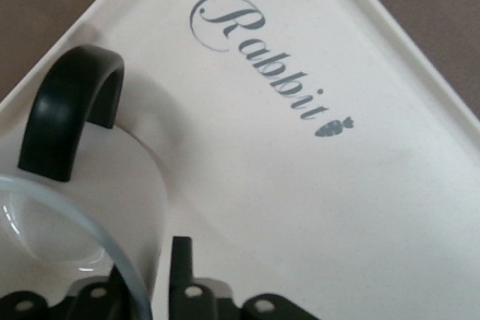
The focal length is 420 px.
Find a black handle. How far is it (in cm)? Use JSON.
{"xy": [81, 89], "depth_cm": 12.0}
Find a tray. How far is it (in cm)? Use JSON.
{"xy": [337, 185], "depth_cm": 19.6}
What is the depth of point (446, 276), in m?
0.204
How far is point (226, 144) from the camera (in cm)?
19.4
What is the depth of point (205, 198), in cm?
20.1
